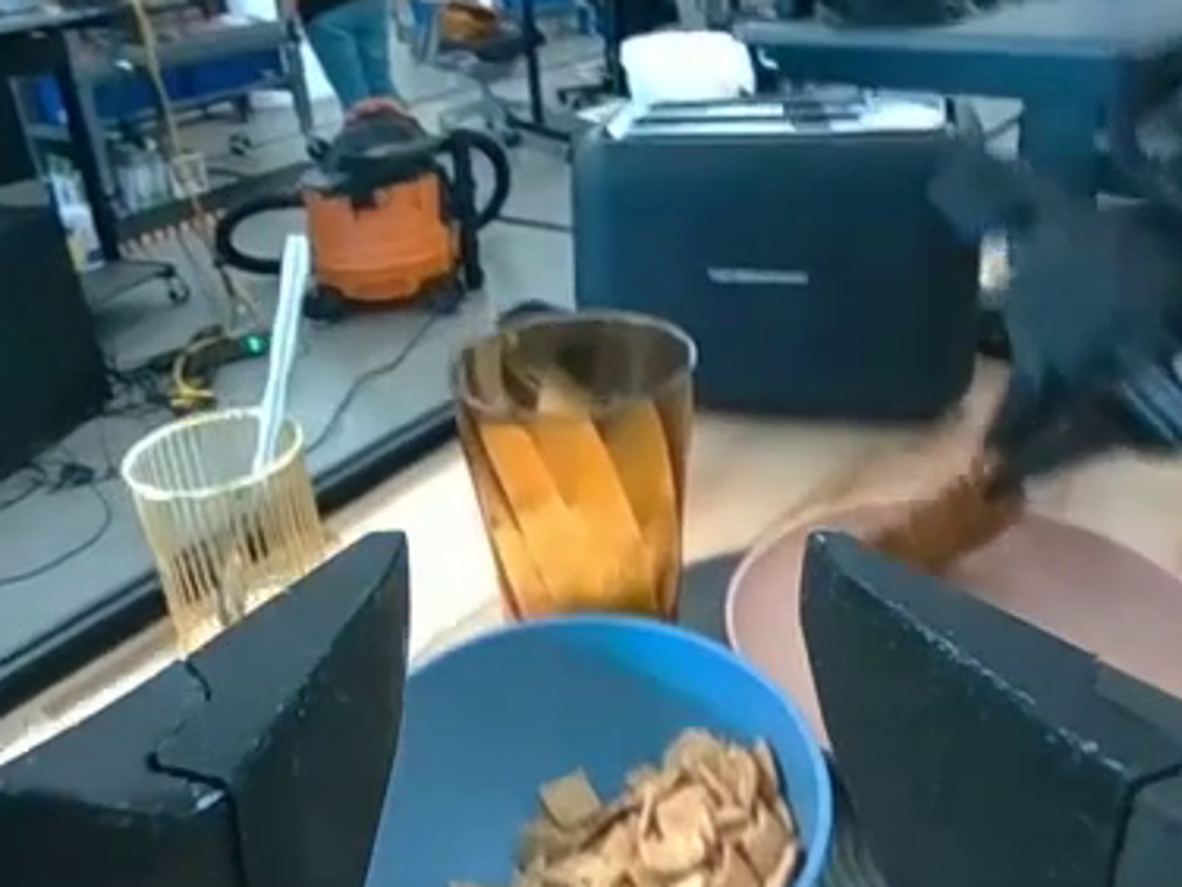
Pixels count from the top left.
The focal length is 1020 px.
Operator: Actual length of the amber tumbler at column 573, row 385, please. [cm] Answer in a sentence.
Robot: Lengthwise, the amber tumbler at column 573, row 385 comes in at around 11.5 cm.
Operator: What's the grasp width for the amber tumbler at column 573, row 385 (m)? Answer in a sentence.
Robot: A grasp on the amber tumbler at column 573, row 385 requires a jaw opening of about 0.078 m.
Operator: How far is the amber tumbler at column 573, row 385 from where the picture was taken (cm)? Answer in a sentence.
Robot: The amber tumbler at column 573, row 385 is at a depth of 41.2 cm.
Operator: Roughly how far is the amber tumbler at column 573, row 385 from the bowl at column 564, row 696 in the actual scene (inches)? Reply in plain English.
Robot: Straight-line distance, the amber tumbler at column 573, row 385 to the bowl at column 564, row 696: 4.8 in.
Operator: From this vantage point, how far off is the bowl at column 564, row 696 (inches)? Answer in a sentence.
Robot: The z-distance from the camera to the bowl at column 564, row 696 is 14.7 in.
